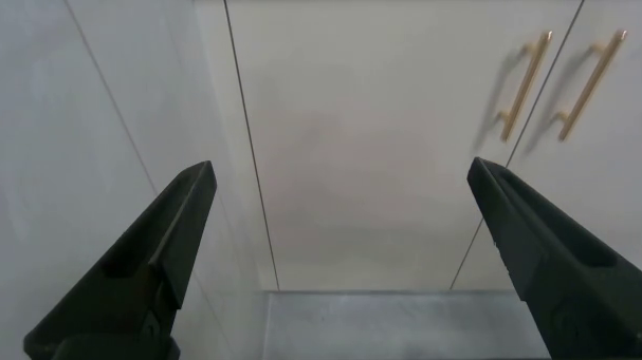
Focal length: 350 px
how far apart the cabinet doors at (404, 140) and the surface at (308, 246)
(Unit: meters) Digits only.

0.299

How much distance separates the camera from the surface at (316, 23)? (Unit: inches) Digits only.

15.0

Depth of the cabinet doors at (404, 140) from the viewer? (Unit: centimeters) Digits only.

50.3

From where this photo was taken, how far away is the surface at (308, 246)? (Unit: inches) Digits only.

26.8

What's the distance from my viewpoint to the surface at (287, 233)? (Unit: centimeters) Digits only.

64.7

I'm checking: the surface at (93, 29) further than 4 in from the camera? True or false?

True.

